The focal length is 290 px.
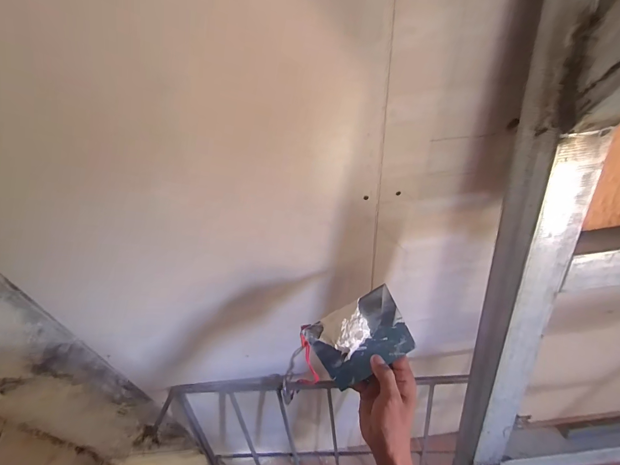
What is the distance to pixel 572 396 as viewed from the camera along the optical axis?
1121 mm

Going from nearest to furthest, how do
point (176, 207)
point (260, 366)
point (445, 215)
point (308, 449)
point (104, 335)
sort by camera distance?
point (176, 207), point (445, 215), point (104, 335), point (260, 366), point (308, 449)

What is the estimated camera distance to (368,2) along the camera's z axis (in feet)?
0.909

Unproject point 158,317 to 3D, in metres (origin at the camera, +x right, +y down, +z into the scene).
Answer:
(-0.301, 0.170, 0.580)

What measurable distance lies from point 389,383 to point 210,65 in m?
0.429

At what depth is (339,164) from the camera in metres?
0.389

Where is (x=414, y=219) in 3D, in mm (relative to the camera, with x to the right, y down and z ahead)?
(164, -20, 461)

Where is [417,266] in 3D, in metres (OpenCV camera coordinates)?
(0.196, 0.062, 0.534)

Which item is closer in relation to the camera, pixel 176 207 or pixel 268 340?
pixel 176 207

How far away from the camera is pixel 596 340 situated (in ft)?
3.145

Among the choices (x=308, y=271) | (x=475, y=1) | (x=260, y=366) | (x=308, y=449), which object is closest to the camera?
(x=475, y=1)

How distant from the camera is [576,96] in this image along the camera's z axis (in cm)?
22.5

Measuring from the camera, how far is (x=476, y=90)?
0.340 meters

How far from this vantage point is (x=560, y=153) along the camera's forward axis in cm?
25.1

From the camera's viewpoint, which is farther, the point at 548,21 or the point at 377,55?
the point at 377,55

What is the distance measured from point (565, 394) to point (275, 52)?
1.549 metres

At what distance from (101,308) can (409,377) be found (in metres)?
0.555

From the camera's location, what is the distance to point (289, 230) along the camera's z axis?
1.473ft

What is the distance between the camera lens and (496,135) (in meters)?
0.370

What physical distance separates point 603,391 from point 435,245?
1.179m

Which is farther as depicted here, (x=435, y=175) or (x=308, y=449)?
(x=308, y=449)

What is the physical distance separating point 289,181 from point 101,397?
802mm

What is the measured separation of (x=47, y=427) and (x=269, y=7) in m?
1.182
